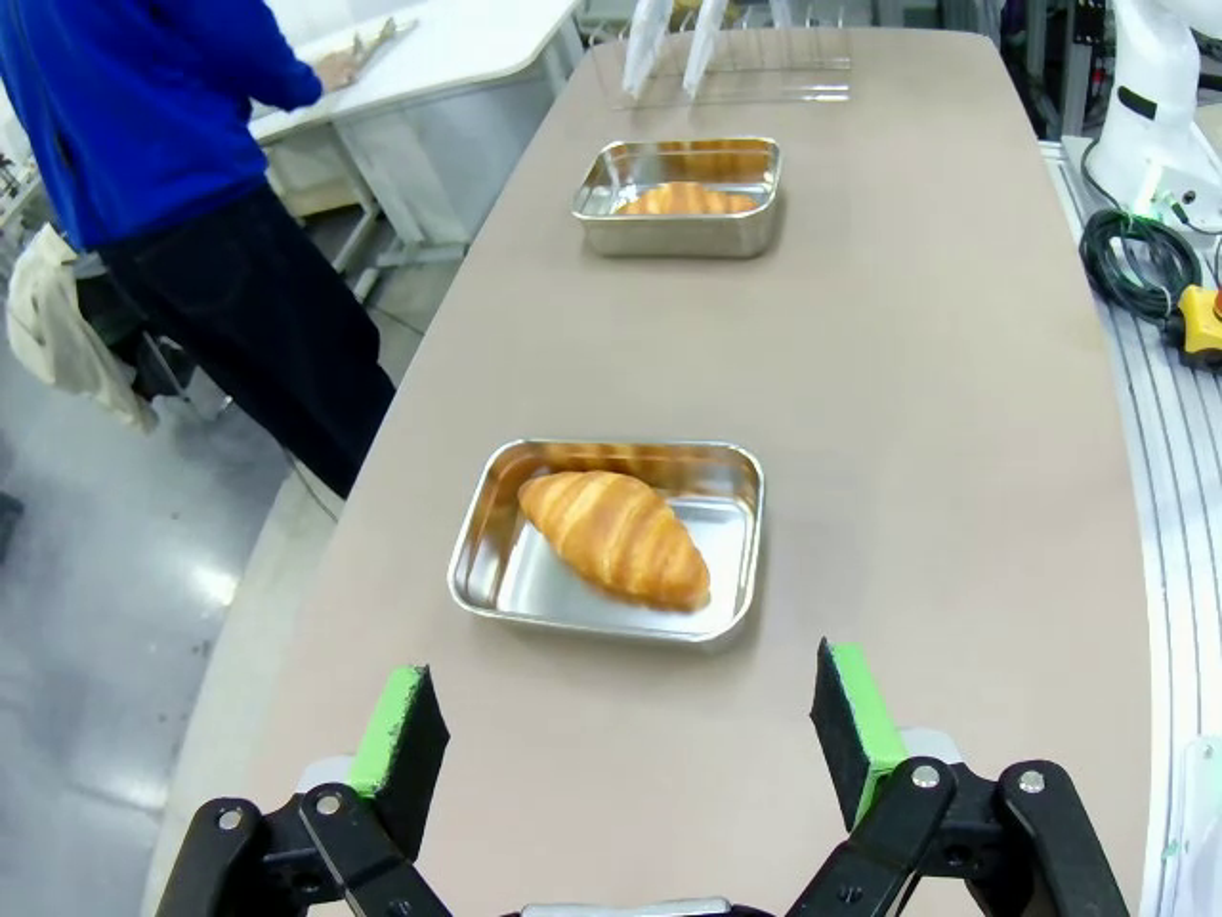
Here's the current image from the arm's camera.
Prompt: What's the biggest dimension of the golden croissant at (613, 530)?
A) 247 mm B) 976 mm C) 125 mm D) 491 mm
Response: C

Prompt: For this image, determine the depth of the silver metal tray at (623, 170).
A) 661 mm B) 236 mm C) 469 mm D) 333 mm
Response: A

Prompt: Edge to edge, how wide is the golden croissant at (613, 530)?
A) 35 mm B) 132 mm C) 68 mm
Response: C

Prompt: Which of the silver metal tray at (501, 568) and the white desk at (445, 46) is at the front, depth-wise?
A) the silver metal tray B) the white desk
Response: A

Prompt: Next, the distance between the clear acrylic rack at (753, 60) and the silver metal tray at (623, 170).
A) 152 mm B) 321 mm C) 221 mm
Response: B

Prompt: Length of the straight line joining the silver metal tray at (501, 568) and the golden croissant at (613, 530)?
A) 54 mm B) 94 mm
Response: B

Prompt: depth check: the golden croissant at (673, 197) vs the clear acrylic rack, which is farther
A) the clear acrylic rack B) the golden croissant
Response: A

